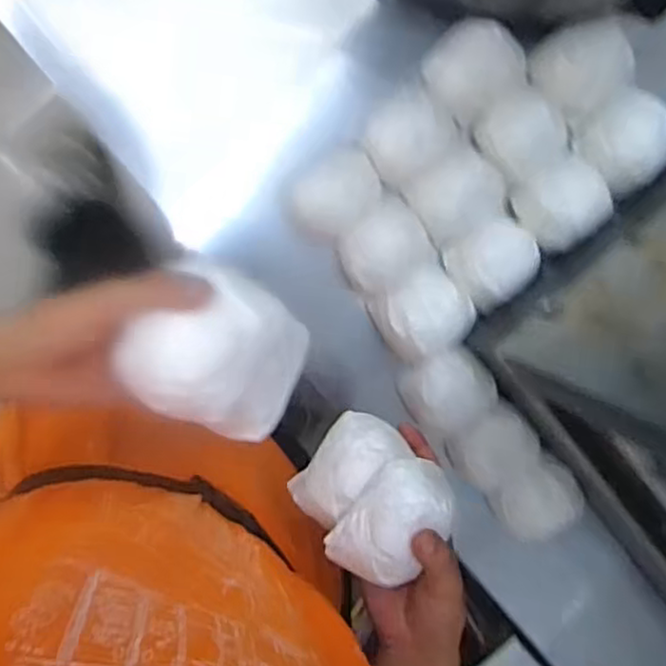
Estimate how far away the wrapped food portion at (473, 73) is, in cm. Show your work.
Edge pixels: (432, 98), (512, 37)
Real size ≈ 9.6 cm
Size in the image = √((512 − 432)² + (98 − 37)²) = 101 px
Focal length ≈ 730 px
Distance from the camera = focal length × real size / size in the image = 730 × 9.6 / 101 = 69.4 cm
